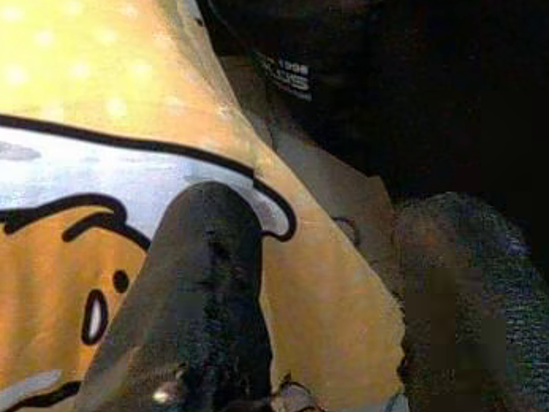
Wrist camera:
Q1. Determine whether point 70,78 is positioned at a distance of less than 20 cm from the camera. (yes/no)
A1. no

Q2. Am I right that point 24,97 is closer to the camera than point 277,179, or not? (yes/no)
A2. yes

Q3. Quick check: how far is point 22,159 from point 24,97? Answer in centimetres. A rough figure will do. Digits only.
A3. 3

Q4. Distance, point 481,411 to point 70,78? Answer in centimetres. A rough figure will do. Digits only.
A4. 28

